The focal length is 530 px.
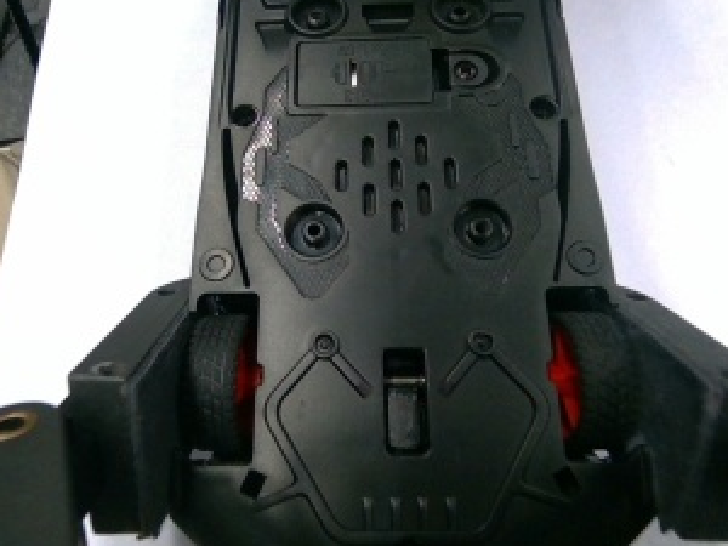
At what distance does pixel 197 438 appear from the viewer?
0.071m

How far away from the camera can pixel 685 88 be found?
5.68 inches

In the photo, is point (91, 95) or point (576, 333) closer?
point (576, 333)

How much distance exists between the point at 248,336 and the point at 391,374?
22 millimetres

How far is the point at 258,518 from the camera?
66 mm

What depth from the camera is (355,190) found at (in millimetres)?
82

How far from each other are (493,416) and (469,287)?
0.060ft

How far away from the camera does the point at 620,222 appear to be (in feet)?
0.409

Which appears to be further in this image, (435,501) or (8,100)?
(8,100)

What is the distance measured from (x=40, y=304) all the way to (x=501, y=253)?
95 mm

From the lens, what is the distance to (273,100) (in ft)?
0.286

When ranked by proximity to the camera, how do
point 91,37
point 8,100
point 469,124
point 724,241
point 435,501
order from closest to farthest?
point 435,501, point 469,124, point 724,241, point 91,37, point 8,100

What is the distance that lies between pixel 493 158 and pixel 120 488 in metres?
0.070

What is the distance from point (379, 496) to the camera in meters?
0.067

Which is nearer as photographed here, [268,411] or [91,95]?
[268,411]

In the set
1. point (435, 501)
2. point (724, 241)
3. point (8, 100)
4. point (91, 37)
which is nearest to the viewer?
point (435, 501)

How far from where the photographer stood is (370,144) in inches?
3.36

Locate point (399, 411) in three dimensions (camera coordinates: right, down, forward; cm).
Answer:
(0.5, 1.9, 7.2)

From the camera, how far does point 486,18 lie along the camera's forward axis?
0.093m

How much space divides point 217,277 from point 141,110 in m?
0.081

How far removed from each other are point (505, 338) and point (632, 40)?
0.121 meters

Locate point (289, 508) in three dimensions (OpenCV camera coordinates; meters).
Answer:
(-0.009, 0.030, 0.066)

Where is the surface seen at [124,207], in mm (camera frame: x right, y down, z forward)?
(-57, -16, 122)
